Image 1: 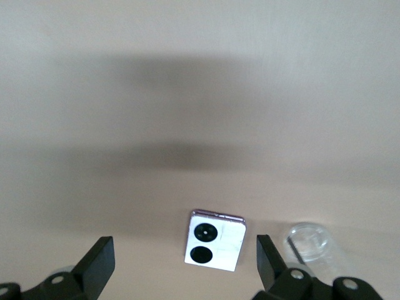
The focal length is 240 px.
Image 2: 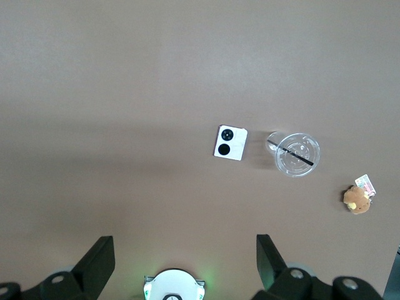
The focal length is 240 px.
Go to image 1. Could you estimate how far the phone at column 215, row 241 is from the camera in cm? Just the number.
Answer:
33.2
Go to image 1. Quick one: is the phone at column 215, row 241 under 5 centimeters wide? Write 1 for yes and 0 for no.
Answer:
0
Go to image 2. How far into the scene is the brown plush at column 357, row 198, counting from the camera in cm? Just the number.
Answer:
66.7
